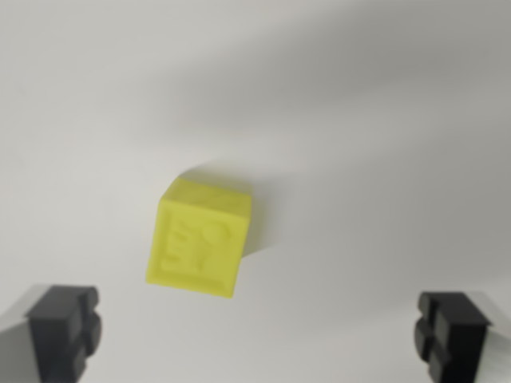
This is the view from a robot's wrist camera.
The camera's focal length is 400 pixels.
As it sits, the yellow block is 5 centimeters tall.
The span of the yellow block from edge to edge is 5 centimeters.
